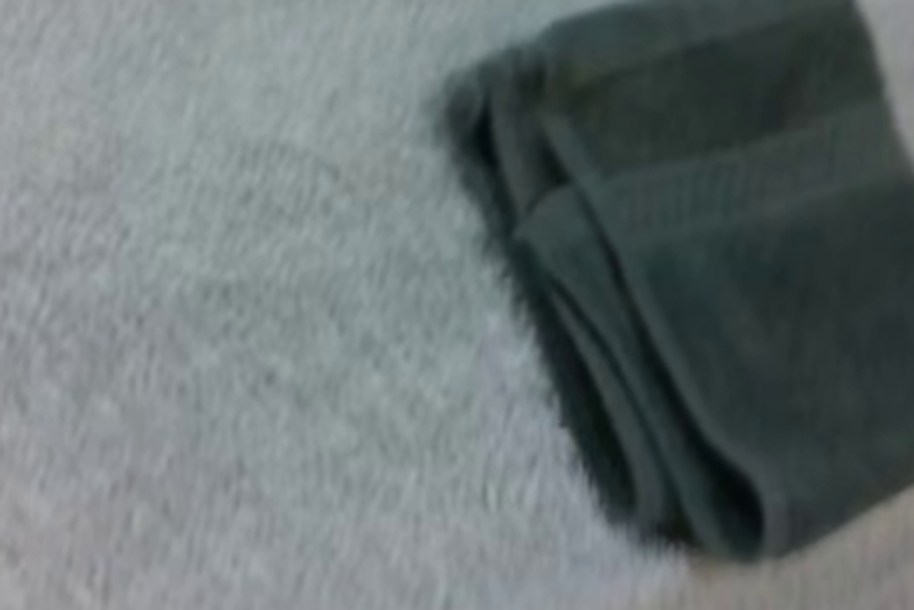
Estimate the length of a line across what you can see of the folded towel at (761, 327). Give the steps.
True size ≈ 15.1 cm
Edges: (632, 1), (840, 525)
Apparent size = √((840 − 632)² + (525 − 1)²) = 564 px
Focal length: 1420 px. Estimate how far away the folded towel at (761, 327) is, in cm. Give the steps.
Distance = focal length × true size ÷ apparent size = 1420 × 15.1 ÷ 564 = 38.0 cm
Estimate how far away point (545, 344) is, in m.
0.348
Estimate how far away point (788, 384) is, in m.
0.373
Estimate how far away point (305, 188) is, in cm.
32.8
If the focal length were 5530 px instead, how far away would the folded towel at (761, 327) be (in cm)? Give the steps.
Distance = focal length × true size ÷ apparent size = 5530 × 15.1 ÷ 564 = 148.1 cm
